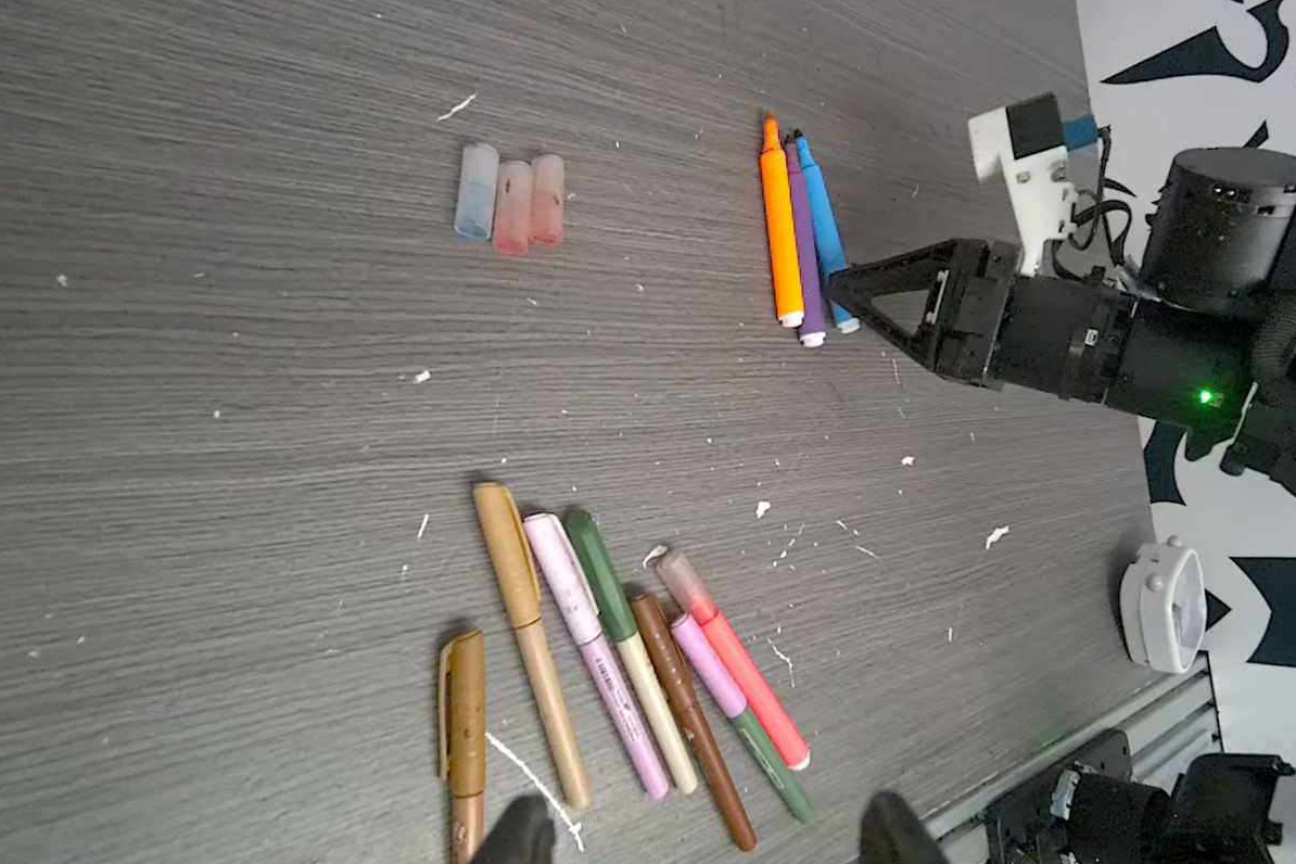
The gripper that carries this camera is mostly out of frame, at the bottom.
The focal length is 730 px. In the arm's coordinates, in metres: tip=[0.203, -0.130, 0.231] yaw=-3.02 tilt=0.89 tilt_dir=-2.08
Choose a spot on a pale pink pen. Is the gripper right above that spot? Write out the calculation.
Pale pink pen: pixel (541, 528)
Going straight down, the gripper lands at: (333, 684)
Gap right in the image ≈ 0.073 m
Gap up in the image ≈ 0.057 m
Image right, in the arm's axes = (cos(yaw), sin(yaw)) = (cos(-3.02), sin(-3.02)) = (-0.993, -0.121)
Image up, in the arm's axes = (-sin(yaw), cos(yaw)) = (0.121, -0.993)
Move = gap right * image right + gap up * image up = 0.073 * (-0.993, -0.121) + 0.057 * (0.121, -0.993) = (-0.066, -0.065) m
New position = tip + move = (0.203, -0.130) + (-0.066, -0.065) = (0.137, -0.195) m
Distance to move = sqrt((-0.066)^2 + (-0.065)^2) = 0.093 m
Lined up (within 0.02 m)? 0.093 >= 0.02, so no
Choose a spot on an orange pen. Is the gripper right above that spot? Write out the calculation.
Orange pen: pixel (773, 148)
Going straight down, the gripper lands at: (333, 684)
Gap right in the image ≈ 0.211 m
Gap up in the image ≈ 0.274 m
Image right, in the arm's axes = (cos(yaw), sin(yaw)) = (cos(-3.02), sin(-3.02)) = (-0.993, -0.121)
Image up, in the arm's axes = (-sin(yaw), cos(yaw)) = (0.121, -0.993)
Move = gap right * image right + gap up * image up = 0.211 * (-0.993, -0.121) + 0.274 * (0.121, -0.993) = (-0.176, -0.298) m
New position = tip + move = (0.203, -0.130) + (-0.176, -0.298) = (0.027, -0.428) m
Distance to move = sqrt((-0.176)^2 + (-0.298)^2) = 0.346 m
Lined up (within 0.02 m)? 0.346 >= 0.02, so no
